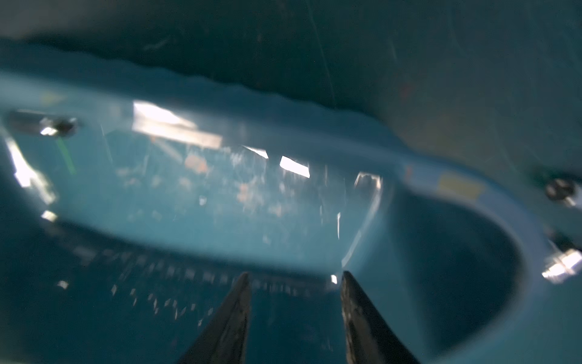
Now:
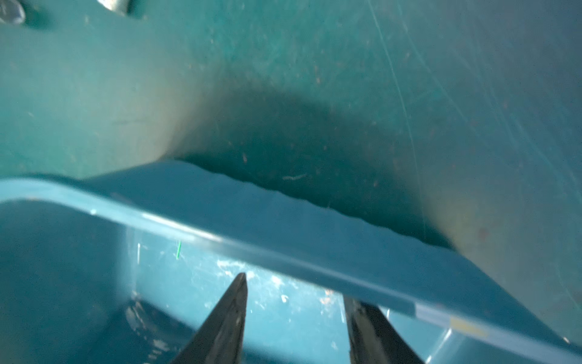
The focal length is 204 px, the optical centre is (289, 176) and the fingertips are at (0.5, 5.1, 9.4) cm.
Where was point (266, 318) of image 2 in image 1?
[191, 222]
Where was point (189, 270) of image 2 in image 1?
[93, 183]
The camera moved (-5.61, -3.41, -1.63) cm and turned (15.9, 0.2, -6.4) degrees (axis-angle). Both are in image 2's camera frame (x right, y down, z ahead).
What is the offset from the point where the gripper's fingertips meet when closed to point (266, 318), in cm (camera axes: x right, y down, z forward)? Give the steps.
Same point in image 1: (191, 222)
Lens distortion: small
Without the rotation = (191, 222) rotated by (-15.9, -0.2, 6.4) degrees = (172, 274)
Parallax in x = 172 - 266 = -94 px
Pixels from centre = 172 - 289 = -117 px
Depth = (focal length * move right - pixels from centre * move ahead) / parallax = (204 * (-5.61) - (-117) * (-1.63)) / (-94) = (-1144.44 - 190.71) / (-94) = -1335.15 / (-94) = 14.2 cm
Right of the camera: about -1.6 cm
Down from the camera: about 9.3 cm
From the fingertips = (right, down, depth) - fingertips = (-1.6, 9.3, 14.2) - (0.5, 5.1, 9.4) = (-2.1, 4.2, 4.8) cm
Would the fingertips close on that exact spot? no
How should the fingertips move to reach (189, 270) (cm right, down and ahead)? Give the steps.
Same point in image 1: (93, 183)
Lens distortion: small
Without the rotation = (93, 183) rotated by (-15.9, -0.2, 6.4) degrees = (82, 218)
Parallax in x = 82 - 189 = -107 px
Pixels from centre = 82 - 289 = -207 px
Depth = (focal length * move right - pixels from centre * move ahead) / parallax = (204 * (-5.61) - (-207) * (-1.63)) / (-107) = (-1144.44 - 337.41) / (-107) = -1481.85 / (-107) = 13.8 cm
Right of the camera: about -6.8 cm
Down from the camera: about 5.9 cm
From the fingertips = (right, down, depth) - fingertips = (-6.8, 5.9, 13.8) - (0.5, 5.1, 9.4) = (-7.3, 0.8, 4.4) cm
Would the fingertips close on that exact spot? no
